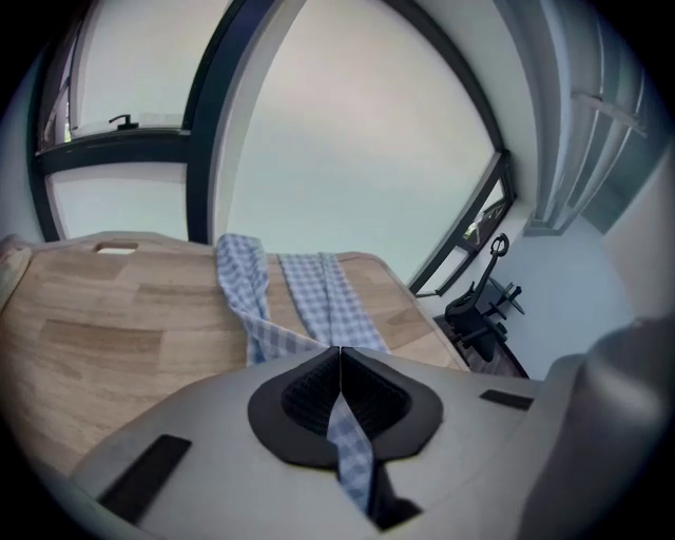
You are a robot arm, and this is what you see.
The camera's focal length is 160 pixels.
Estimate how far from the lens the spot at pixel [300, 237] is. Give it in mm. About 771 millimeters from the camera.
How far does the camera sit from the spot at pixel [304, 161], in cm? Estimated at 54.6 centimeters.
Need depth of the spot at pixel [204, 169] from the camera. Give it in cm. It's about 34.3 centimeters away.
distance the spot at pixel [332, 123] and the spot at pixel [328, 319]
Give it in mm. ~672 millimeters
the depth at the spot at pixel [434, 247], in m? Approximately 1.318 meters.
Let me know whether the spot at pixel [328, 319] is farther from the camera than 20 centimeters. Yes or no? yes
